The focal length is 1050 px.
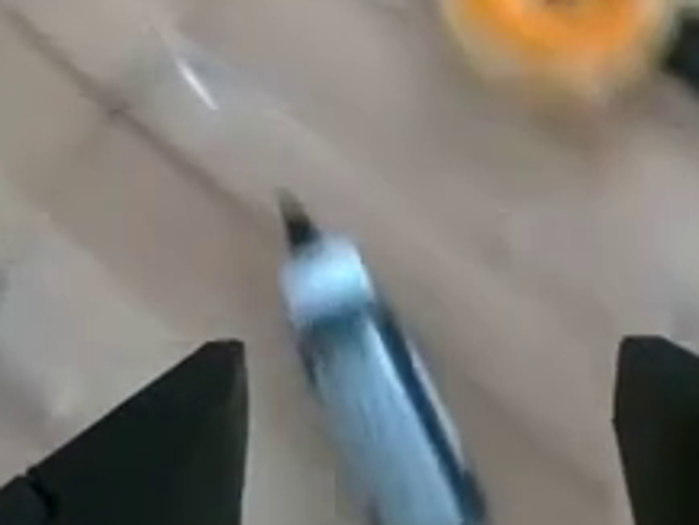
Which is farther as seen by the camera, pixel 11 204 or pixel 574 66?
pixel 11 204

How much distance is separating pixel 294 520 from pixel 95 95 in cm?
17.5

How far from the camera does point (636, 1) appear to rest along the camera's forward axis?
34.4 cm

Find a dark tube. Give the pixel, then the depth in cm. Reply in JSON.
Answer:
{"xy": [378, 404], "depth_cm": 32.9}

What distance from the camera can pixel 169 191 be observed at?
0.383 m

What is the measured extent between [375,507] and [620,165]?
0.153 meters

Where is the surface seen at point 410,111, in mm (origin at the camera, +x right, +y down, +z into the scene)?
(22, -56, 386)

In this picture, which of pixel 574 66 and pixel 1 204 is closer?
pixel 574 66

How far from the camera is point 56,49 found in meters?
0.405

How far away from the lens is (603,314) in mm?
368

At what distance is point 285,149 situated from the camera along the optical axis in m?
0.384

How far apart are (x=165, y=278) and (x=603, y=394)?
0.157 meters

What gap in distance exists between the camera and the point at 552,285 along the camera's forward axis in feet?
1.223

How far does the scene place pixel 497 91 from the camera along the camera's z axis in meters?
0.388

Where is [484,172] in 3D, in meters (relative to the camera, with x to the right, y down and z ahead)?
(0.049, -0.033, 0.383)

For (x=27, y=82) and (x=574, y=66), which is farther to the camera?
(x=27, y=82)

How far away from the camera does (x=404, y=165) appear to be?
0.382m

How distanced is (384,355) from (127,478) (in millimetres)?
263
